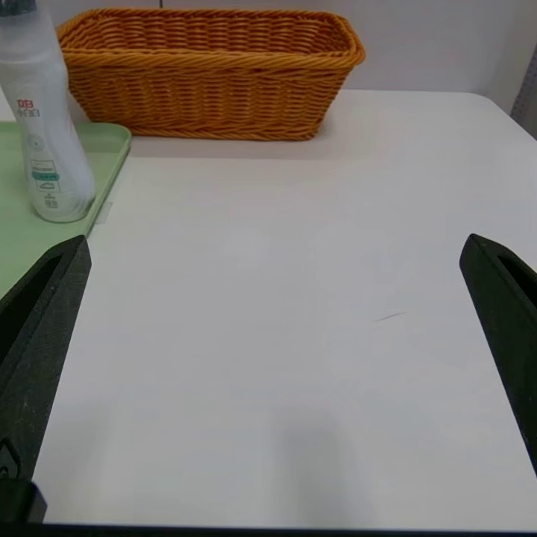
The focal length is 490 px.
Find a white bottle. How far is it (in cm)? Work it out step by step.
Pixel: (27, 54)
Edge pixels: (14, 114), (67, 100)
Span in pixels = sqrt((67 - 14)^2 + (114 - 100)^2) = 55 px
Real span ≈ 3.3 cm
Distance = focal length * real span / span in pixels = 490 * 3.3 / 55 = 29.4 cm
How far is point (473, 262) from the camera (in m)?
0.112
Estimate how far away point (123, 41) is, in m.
0.557
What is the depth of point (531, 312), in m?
0.088
